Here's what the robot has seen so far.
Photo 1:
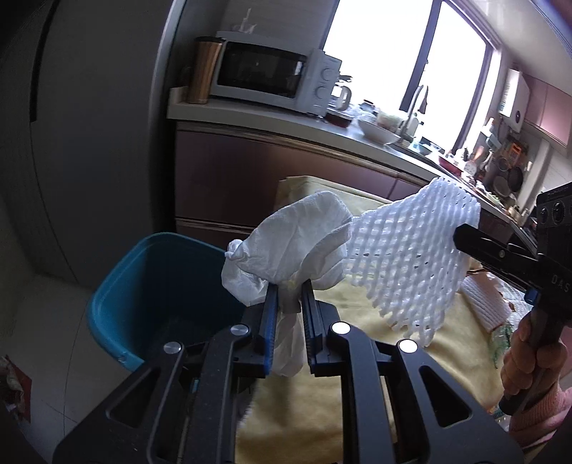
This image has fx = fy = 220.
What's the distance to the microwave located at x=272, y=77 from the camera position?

About 58.5 centimetres

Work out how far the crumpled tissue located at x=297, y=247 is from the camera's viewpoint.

About 11.9 centimetres

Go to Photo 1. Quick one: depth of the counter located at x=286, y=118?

About 55.0 centimetres

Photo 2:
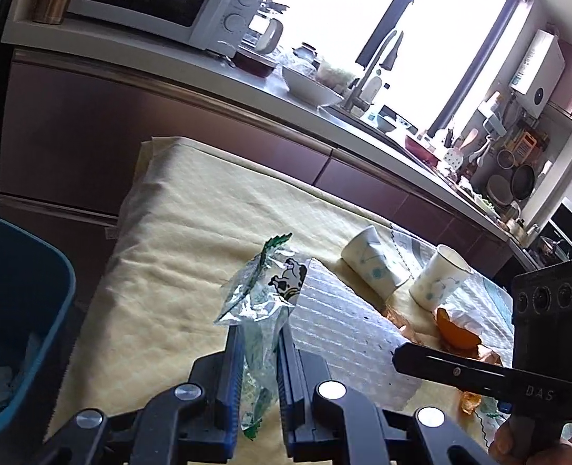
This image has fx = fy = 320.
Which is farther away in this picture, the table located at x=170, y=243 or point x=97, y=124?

Point x=97, y=124

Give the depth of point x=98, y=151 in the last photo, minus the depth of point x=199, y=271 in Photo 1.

22.2 centimetres

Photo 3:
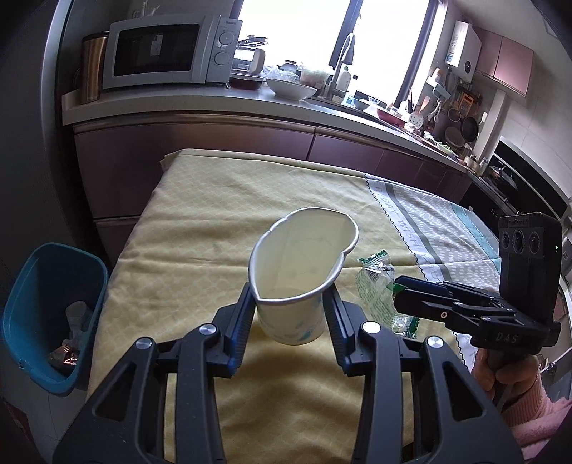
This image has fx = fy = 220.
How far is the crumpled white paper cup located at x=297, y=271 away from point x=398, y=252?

About 22.3 centimetres

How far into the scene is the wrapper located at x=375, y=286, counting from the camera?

About 15.6 centimetres

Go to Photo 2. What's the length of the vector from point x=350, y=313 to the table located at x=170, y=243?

About 14.9 centimetres

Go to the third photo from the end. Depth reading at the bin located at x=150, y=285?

About 29.2 centimetres

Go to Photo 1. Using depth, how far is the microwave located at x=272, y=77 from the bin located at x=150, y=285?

About 67.5 centimetres

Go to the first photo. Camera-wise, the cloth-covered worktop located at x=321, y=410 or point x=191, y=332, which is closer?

The cloth-covered worktop located at x=321, y=410

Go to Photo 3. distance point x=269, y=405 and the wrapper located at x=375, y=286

About 12.0 centimetres

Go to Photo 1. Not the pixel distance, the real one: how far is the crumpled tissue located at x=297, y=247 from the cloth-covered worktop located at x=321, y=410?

About 12.8 centimetres

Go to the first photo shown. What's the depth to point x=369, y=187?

About 68.1 centimetres

